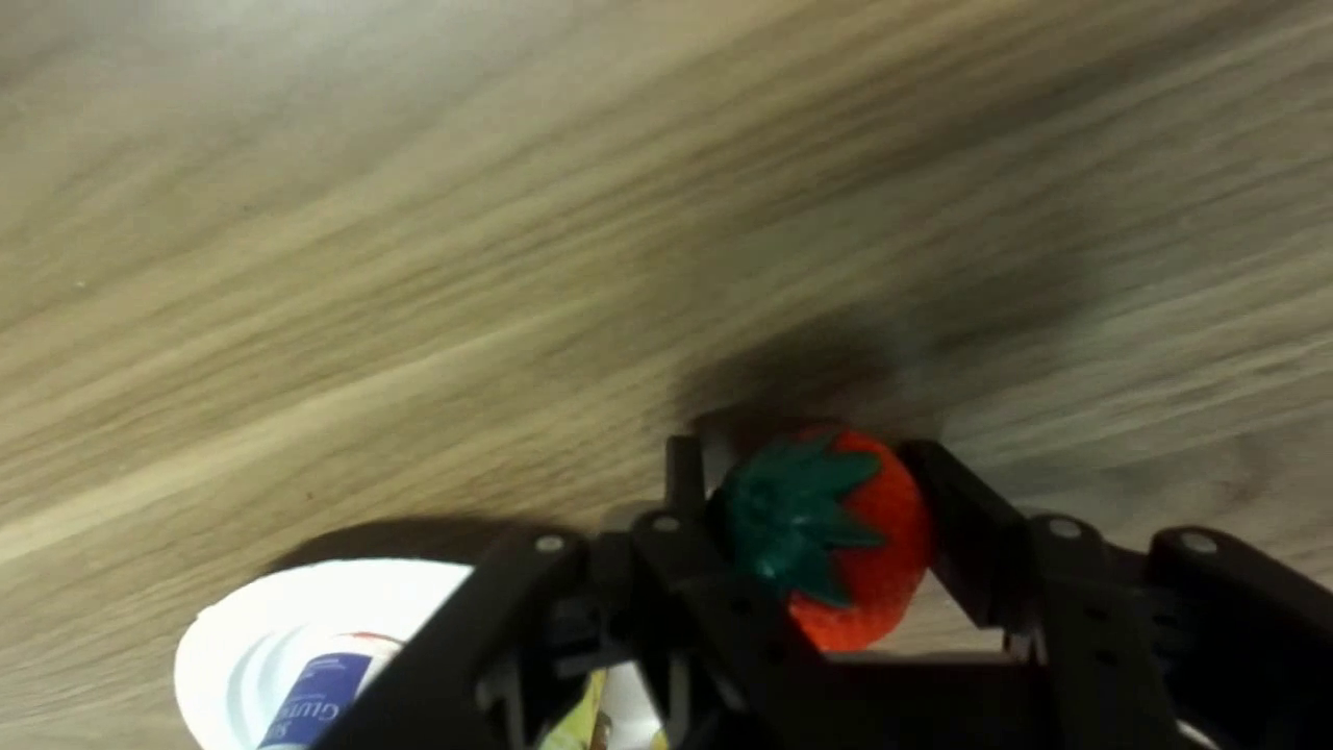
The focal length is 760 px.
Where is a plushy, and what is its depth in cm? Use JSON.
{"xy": [850, 530], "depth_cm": 13.3}
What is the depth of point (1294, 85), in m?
0.118
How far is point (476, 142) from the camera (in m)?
0.140
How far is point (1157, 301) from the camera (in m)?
0.141
